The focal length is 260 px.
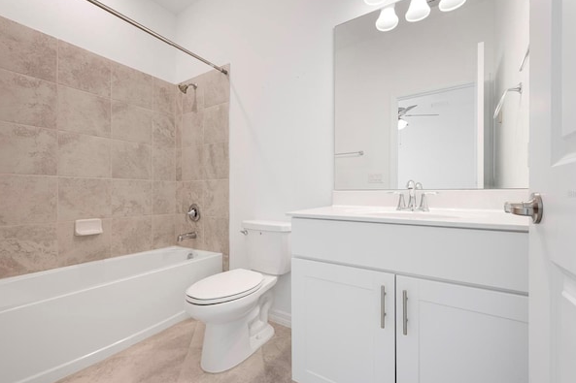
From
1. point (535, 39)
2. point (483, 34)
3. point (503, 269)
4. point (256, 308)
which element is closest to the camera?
point (535, 39)

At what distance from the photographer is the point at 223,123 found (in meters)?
2.19

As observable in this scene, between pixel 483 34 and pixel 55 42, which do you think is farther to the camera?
pixel 55 42

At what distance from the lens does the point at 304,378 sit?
1.15m

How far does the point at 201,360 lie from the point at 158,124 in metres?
1.96

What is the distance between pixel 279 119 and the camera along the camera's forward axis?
1.89m

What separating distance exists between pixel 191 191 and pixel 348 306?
73.0 inches

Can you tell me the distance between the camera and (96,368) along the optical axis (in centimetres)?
143

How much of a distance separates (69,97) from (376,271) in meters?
2.29

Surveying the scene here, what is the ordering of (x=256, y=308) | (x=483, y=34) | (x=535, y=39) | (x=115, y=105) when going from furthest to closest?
(x=115, y=105), (x=256, y=308), (x=483, y=34), (x=535, y=39)

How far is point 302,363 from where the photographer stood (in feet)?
3.80

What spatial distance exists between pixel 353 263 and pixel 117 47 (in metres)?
2.46

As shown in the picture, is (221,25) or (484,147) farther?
(221,25)

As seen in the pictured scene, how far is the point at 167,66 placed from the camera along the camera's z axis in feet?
8.19

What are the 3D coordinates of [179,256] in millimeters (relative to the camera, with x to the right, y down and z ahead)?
(-992, 594, 2384)

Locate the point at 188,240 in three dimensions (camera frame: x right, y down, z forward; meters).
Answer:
(-0.92, 0.46, 2.44)

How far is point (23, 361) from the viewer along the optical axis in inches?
49.1

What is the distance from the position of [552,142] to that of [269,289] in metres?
1.58

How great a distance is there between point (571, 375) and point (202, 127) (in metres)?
2.43

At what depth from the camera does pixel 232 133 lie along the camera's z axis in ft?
7.03

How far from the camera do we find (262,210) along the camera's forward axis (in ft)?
6.47

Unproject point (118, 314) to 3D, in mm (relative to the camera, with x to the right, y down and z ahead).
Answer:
(-1033, 754, 1600)
